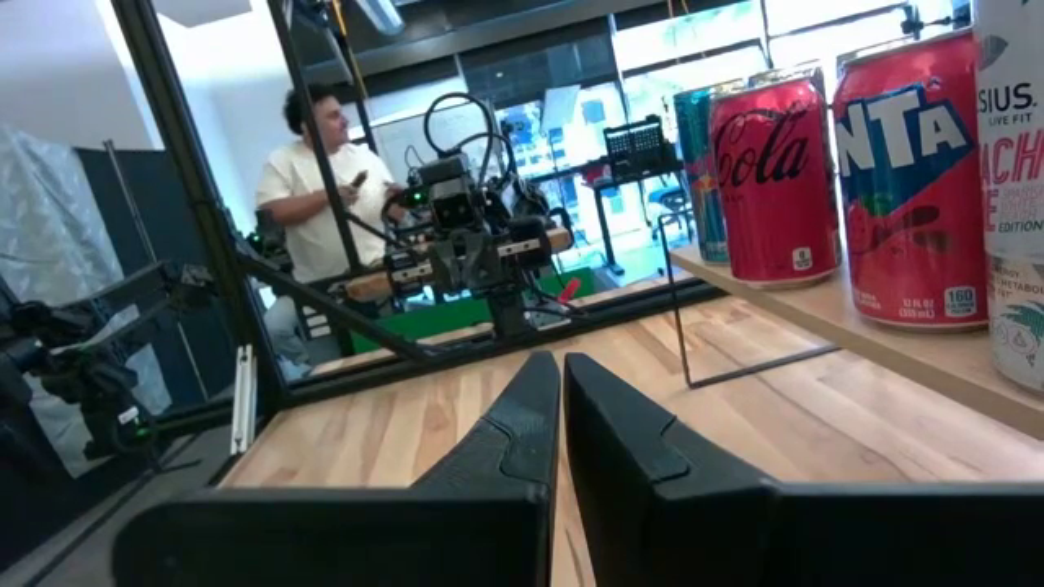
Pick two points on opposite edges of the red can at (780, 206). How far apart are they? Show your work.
Physical span ≈ 11.7 cm
Edge pixels: (764, 87), (791, 284)
Span in the image = √((791 - 764)² + (284 - 87)²) = 199 px
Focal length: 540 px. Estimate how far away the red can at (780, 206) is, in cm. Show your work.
Depth = focal length × physical span / span in the image = 540 × 11.7 / 199 = 31.7 cm
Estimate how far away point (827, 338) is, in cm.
28.0
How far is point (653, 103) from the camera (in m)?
4.493
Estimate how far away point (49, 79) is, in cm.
298.6
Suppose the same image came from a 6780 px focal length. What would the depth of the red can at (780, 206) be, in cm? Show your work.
Depth = focal length × physical span / span in the image = 6780 × 11.7 / 199 = 398.6 cm
